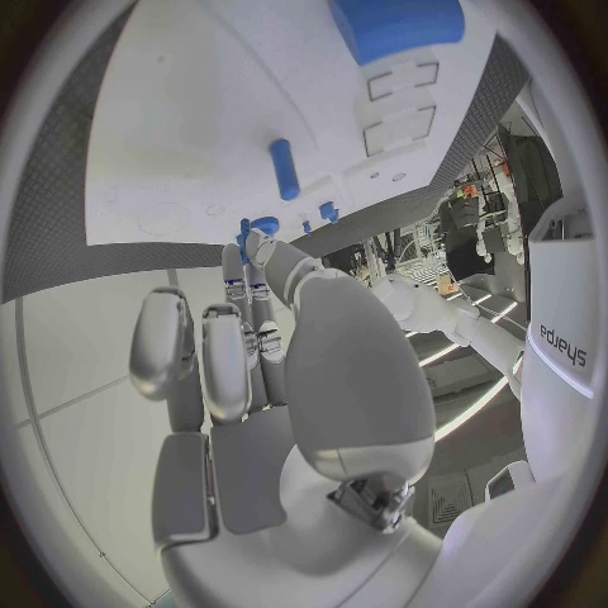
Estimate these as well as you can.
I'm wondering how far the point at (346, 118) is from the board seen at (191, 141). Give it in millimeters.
around 124 mm
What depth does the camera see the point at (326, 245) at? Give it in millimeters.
around 582 mm
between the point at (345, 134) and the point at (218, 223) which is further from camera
the point at (218, 223)
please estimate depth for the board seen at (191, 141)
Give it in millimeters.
around 88 mm
